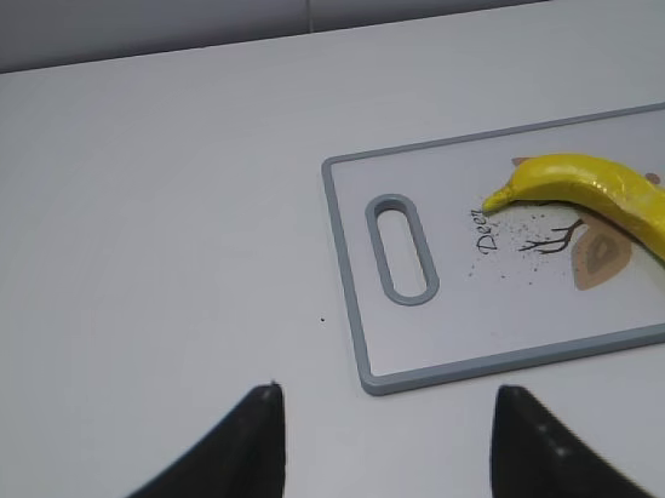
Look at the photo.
1. Robot, how far forward along the gripper's axis is the board at [471, 353] from your fingertips?
1. 24.2cm
2. 38.3cm
1
2. What's the approach-axis offset to the slotted grey handle at [401, 249] from the fingertips?
1. 61.7cm
2. 32.5cm
3. 117.3cm
4. 223.1cm
2
3. left or right of the jaws: the board at [471, 353]
1. right
2. left
1
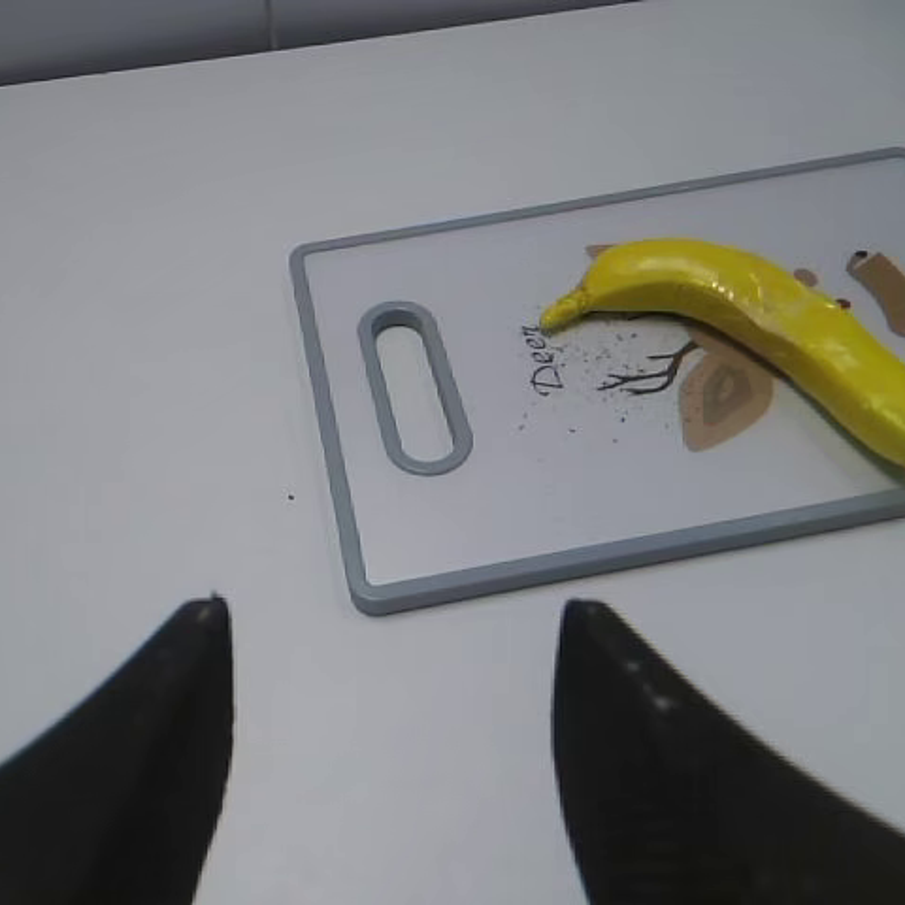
4. Robot, how far forward along the gripper's axis is the plastic banana at [779, 332] from your fingertips?
1. 20.2cm
2. 30.7cm
2
5. What's the approach-axis offset to the cutting board at [336, 432] from the fingertips?
1. 30.1cm
2. 15.3cm
1
6. left or right of the jaws: the plastic banana at [779, 332]
1. left
2. right
2
